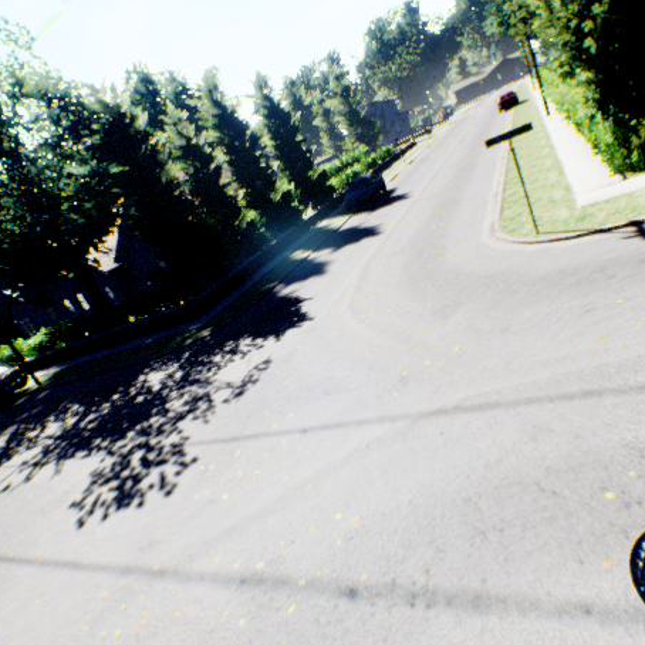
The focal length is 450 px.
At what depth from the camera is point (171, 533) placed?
6583 millimetres

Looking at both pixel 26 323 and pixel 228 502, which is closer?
pixel 228 502

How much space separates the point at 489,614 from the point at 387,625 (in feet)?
2.89

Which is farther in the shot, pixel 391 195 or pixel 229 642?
pixel 391 195

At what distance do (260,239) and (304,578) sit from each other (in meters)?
21.9

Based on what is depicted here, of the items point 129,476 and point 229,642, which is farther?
point 129,476

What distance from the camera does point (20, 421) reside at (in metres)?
16.8

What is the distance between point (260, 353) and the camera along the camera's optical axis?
39.5ft

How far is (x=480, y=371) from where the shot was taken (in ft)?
22.8

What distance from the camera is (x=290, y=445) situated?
7.36m

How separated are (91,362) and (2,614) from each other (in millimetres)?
15459

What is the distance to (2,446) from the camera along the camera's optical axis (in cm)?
1466

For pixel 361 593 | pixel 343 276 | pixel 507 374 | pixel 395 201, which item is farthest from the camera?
pixel 395 201

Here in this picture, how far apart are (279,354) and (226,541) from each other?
5.82 m

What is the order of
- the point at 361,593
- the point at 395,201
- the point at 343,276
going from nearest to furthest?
the point at 361,593 → the point at 343,276 → the point at 395,201

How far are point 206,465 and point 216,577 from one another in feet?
8.79

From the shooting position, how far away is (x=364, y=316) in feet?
36.7

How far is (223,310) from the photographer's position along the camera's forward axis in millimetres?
18497

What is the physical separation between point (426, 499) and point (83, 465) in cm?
850

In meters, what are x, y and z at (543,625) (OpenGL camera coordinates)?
(1.68, -2.31, -3.56)

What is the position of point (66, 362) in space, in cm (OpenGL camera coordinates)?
(-1364, -213, -2376)

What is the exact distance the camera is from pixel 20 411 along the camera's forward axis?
60.3 feet

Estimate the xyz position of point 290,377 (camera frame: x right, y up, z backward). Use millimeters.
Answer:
(-700, -1171, -9812)
